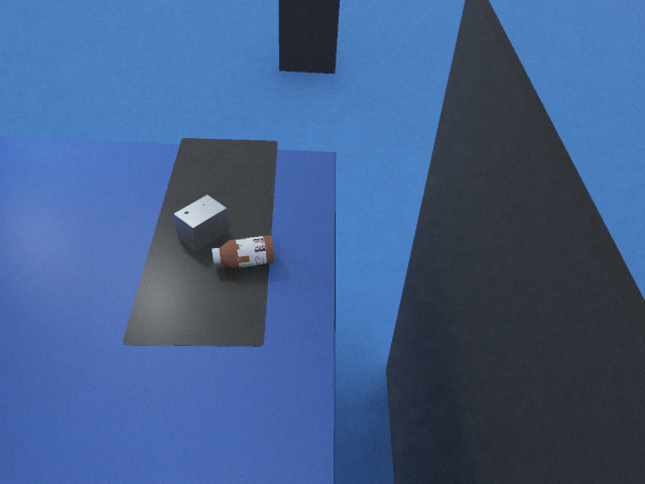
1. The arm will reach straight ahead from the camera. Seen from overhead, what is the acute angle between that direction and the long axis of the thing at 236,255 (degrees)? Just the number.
75
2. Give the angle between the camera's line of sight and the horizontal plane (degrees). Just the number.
43
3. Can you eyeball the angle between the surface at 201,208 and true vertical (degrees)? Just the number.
90
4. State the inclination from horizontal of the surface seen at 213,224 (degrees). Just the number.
90
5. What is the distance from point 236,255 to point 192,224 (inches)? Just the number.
4.3
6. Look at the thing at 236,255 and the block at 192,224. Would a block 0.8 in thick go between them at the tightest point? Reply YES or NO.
YES
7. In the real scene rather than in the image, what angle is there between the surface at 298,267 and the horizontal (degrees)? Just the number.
0
